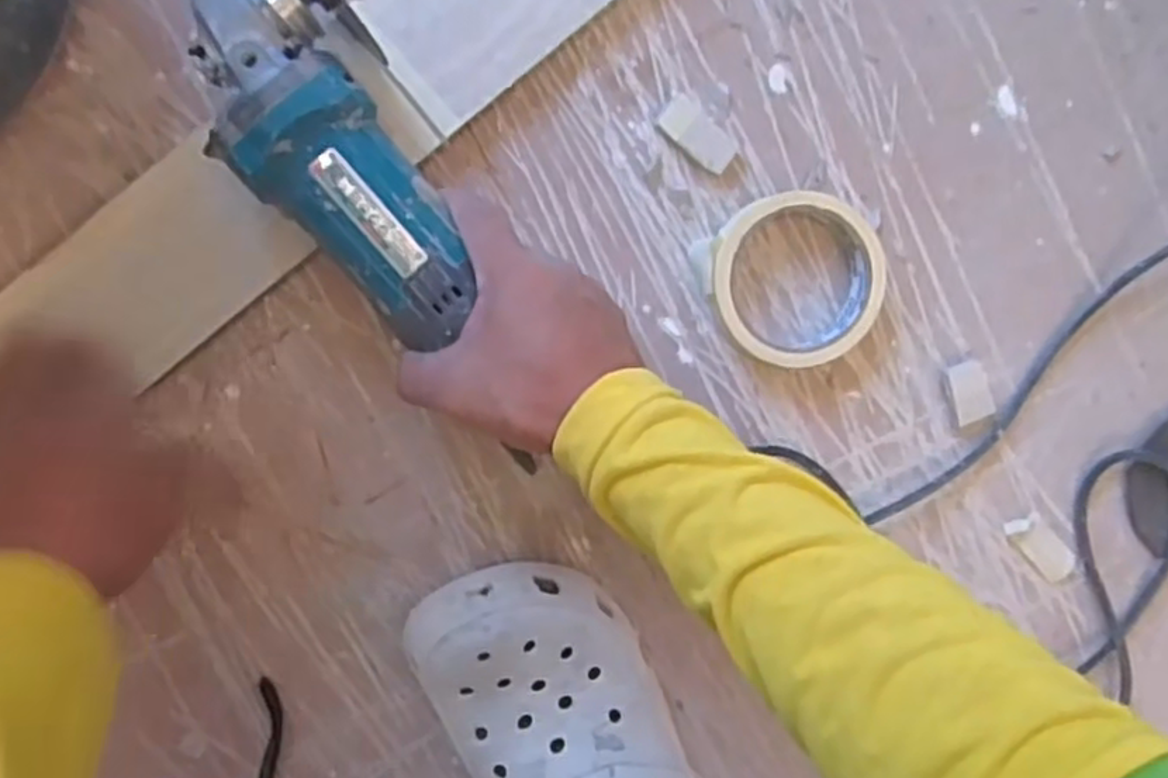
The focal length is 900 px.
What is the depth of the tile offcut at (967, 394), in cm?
53.9
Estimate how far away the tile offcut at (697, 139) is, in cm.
50.1
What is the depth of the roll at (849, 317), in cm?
50.6
